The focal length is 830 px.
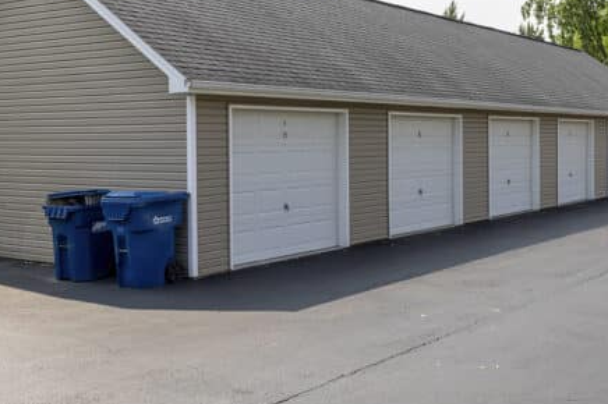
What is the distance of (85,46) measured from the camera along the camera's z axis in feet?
41.4

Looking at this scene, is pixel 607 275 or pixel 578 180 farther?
pixel 578 180

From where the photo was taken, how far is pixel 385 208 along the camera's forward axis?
14868 millimetres

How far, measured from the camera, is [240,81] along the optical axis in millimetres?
11432

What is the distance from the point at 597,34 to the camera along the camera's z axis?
52.1m

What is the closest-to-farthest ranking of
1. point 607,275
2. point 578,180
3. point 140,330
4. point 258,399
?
point 258,399
point 140,330
point 607,275
point 578,180

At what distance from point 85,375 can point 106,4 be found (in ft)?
20.2

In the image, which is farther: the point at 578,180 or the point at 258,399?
the point at 578,180

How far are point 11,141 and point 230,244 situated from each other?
4.43m

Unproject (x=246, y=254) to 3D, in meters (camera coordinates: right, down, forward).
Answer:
(-0.78, 0.73, 12.23)

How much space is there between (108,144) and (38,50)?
2112 millimetres

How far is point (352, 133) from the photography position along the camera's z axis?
1389 centimetres

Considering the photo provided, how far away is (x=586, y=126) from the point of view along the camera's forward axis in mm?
22480

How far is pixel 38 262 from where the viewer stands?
532 inches

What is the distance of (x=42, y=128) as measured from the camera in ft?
44.4

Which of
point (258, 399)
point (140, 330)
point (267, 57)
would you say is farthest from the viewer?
point (267, 57)

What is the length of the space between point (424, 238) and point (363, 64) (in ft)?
11.1

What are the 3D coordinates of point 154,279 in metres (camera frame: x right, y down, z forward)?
(-1.85, 0.96, 11.17)

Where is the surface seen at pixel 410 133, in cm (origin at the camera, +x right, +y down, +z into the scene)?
(203, -131, 1551)

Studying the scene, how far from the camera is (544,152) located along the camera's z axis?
20197 millimetres

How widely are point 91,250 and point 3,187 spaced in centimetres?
322

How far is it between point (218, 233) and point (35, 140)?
3758mm

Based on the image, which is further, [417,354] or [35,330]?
[35,330]
